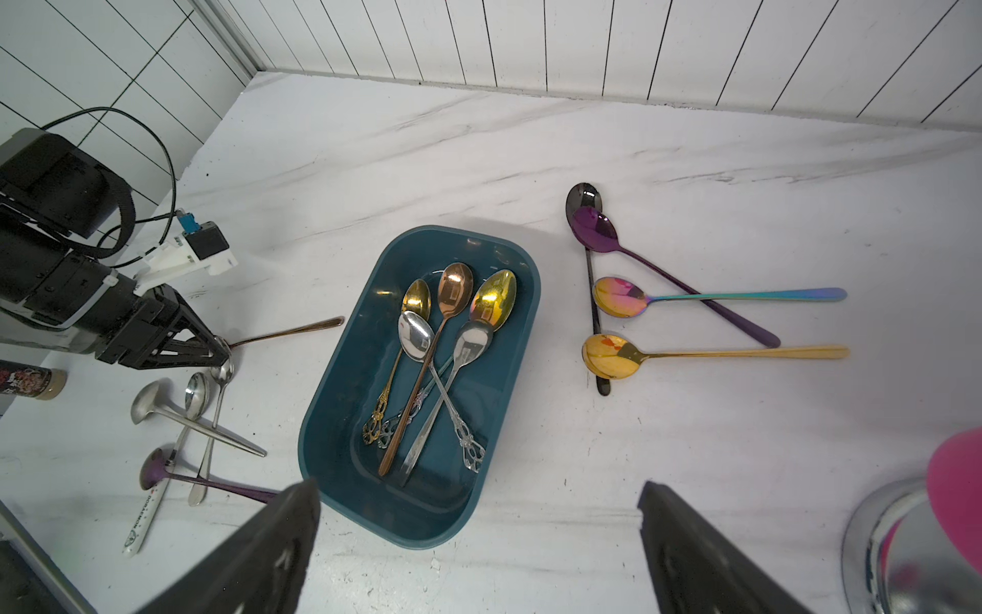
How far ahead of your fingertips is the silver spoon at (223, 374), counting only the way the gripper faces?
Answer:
Along where the gripper points, the separation between its tips and the silver spoon at (223, 374) is 267 mm.
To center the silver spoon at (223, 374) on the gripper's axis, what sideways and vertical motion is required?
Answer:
The in-plane displacement from the gripper axis to the silver spoon at (223, 374) amounts to 304 mm to the left and 161 mm down.
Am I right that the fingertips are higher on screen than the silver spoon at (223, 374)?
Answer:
No.
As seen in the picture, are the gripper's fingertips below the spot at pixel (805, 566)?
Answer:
No.
